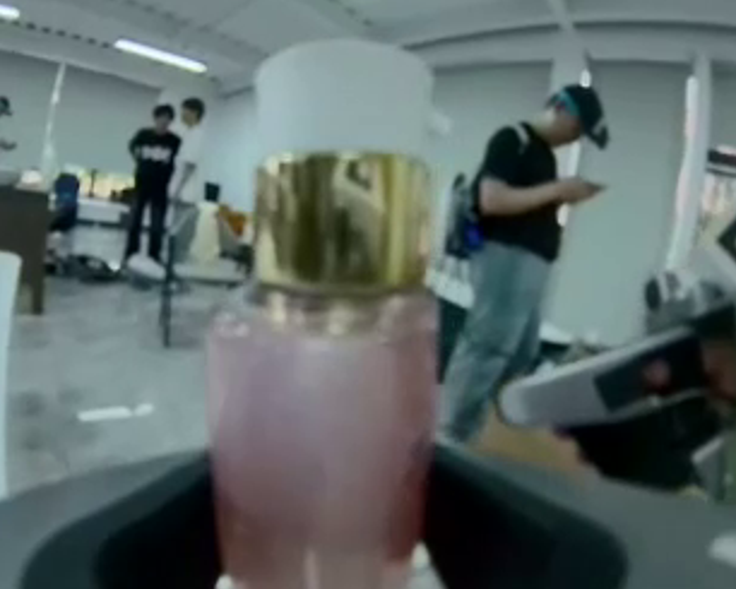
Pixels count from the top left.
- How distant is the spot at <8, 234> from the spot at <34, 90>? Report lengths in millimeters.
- Around 4040 mm.
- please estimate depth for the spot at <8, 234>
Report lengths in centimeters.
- About 136.9 cm.
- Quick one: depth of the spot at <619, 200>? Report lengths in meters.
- Roughly 2.289 m.
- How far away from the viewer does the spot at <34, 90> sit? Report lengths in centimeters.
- 326.9 cm.
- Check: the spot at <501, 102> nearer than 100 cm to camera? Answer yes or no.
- No.
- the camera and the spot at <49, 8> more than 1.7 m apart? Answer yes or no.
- Yes.
